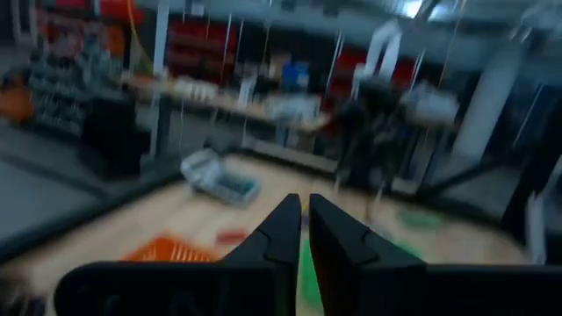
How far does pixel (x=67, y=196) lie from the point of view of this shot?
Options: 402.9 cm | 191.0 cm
191.0 cm
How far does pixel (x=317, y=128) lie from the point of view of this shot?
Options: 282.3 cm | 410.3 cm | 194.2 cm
194.2 cm
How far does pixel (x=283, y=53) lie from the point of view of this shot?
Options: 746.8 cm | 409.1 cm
409.1 cm
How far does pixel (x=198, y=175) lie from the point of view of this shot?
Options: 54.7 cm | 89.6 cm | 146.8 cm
54.7 cm
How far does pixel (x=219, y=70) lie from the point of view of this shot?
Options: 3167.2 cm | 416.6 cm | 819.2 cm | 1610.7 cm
416.6 cm
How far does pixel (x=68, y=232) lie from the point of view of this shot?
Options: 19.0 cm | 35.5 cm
35.5 cm
